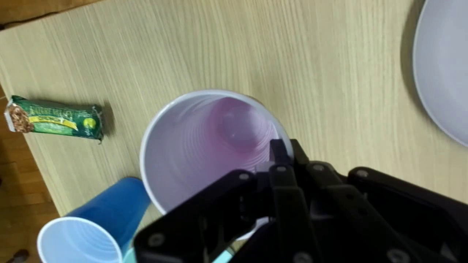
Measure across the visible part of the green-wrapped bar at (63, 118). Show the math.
Real size ≈ 12.8 cm
Opposite edges: (4, 111), (103, 124)
Size in pixels = sqrt((103 - 4)^2 + (124 - 111)^2) = 100 px
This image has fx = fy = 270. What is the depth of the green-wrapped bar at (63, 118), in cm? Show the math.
Depth = focal length * real size / size in pixels = 270 * 12.8 / 100 = 34.6 cm
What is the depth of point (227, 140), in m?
0.259
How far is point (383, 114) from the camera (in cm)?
31.9
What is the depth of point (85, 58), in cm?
34.0
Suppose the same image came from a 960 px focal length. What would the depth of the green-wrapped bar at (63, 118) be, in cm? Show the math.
Depth = focal length * real size / size in pixels = 960 * 12.8 / 100 = 122.9 cm
